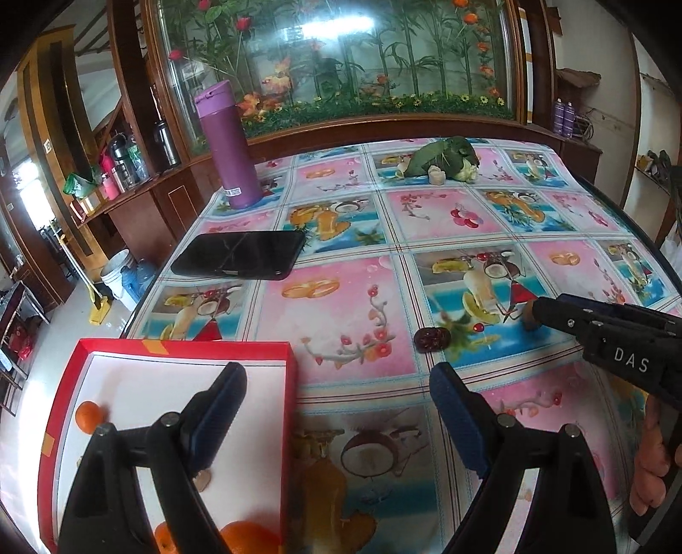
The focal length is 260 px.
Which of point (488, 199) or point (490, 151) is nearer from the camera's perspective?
point (488, 199)

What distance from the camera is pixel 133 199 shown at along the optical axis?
1.01 meters

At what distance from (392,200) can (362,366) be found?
0.803ft

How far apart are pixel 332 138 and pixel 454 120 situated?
1.908 feet

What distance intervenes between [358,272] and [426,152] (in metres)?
0.28

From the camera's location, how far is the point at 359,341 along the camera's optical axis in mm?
193

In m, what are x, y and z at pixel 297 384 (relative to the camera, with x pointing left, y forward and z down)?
(0.027, 0.174, 0.063)

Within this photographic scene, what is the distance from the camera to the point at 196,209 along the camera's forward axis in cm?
124.2

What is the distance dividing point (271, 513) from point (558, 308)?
0.21 m

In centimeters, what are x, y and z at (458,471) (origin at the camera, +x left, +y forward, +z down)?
(-7.0, 11.4, 10.3)

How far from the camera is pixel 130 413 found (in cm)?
15.1

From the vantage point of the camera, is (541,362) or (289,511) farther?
(541,362)

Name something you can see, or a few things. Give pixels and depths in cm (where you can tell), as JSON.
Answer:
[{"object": "purple bottle", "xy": [228, 146], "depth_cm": 33.3}, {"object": "fruit-print tablecloth", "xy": [350, 306], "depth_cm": 21.7}, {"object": "black phone", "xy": [239, 255], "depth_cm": 27.7}, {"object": "red tray", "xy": [290, 426]}]

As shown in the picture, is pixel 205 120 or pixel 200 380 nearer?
pixel 200 380

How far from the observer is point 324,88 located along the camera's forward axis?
0.95m

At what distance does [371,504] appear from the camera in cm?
11.1

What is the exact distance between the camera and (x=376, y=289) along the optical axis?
8.87 inches

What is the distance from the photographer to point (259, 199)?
41.0cm
